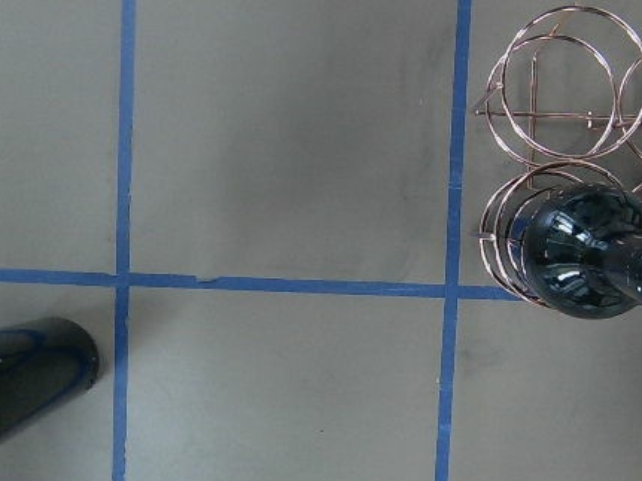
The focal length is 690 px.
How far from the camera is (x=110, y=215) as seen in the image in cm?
52.9

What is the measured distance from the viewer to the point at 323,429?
51.8 centimetres

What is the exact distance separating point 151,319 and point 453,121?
268 mm

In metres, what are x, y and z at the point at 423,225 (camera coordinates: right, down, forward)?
(0.076, -0.011, 0.509)

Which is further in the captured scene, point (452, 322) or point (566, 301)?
point (452, 322)

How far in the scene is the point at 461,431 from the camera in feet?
1.67

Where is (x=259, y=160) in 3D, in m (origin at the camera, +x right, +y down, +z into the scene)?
(-0.044, -0.058, 0.518)

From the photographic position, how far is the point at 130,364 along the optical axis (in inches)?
20.86

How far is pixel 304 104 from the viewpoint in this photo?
0.52 meters

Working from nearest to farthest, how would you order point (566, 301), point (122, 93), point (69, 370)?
1. point (566, 301)
2. point (69, 370)
3. point (122, 93)

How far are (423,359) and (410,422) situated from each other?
0.161 feet

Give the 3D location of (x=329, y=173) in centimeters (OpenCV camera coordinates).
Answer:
(0.7, -4.9, 51.4)

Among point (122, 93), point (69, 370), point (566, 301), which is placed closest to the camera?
point (566, 301)

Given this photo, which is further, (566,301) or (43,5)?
(43,5)

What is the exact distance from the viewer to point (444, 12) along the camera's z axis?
0.51 metres

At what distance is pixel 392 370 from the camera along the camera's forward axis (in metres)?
0.51

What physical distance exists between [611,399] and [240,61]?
14.64 inches

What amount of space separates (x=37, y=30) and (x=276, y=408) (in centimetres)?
32.5

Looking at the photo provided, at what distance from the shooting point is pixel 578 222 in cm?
32.9

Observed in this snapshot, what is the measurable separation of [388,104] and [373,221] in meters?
0.09

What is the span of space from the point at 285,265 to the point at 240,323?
0.06 metres

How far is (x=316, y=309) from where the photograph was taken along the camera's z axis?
517 mm

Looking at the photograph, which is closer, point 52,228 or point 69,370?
point 69,370
